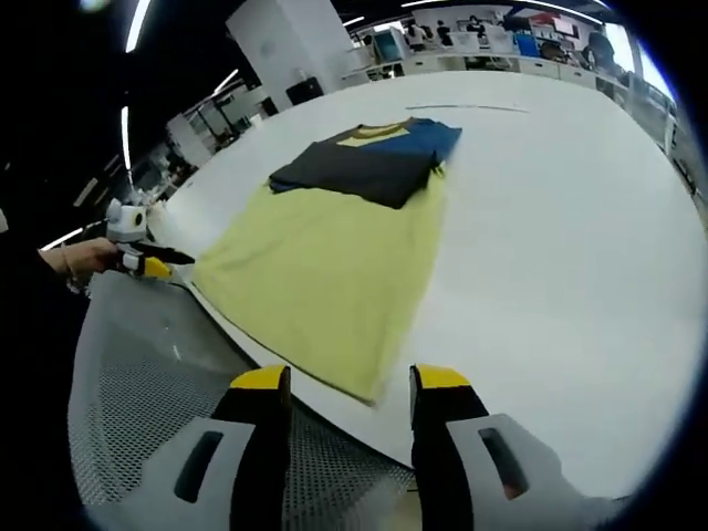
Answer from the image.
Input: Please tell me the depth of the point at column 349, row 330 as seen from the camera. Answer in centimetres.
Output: 17.5
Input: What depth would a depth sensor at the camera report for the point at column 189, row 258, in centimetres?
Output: 35.0
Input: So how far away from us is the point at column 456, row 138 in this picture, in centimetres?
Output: 28.4
